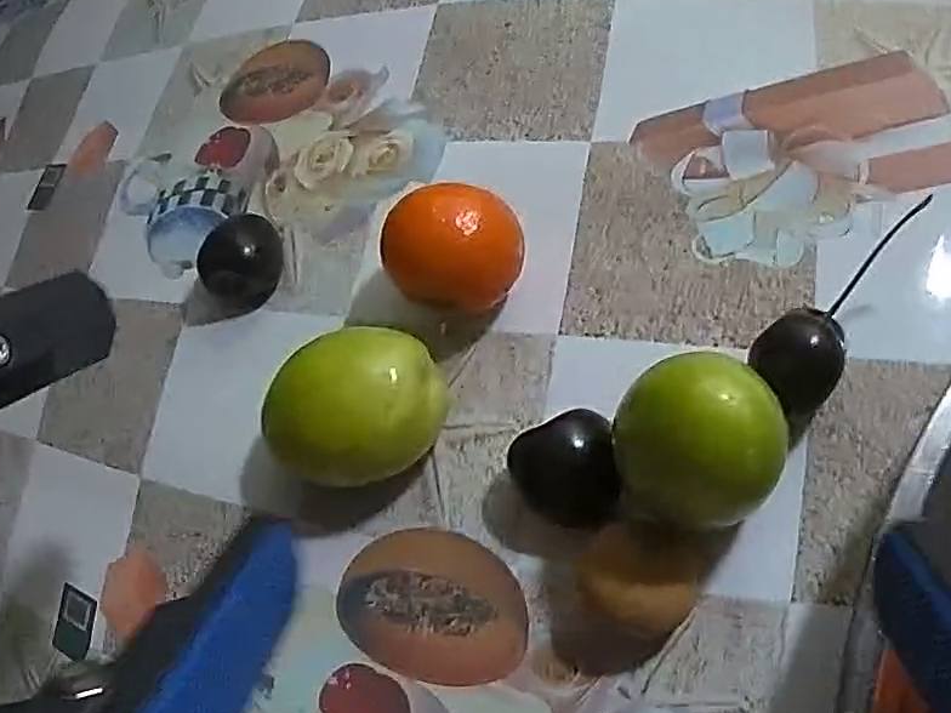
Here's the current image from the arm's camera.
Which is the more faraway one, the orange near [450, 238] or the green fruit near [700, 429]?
orange
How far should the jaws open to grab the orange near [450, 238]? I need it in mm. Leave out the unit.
37
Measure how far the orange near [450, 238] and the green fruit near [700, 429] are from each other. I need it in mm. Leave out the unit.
83
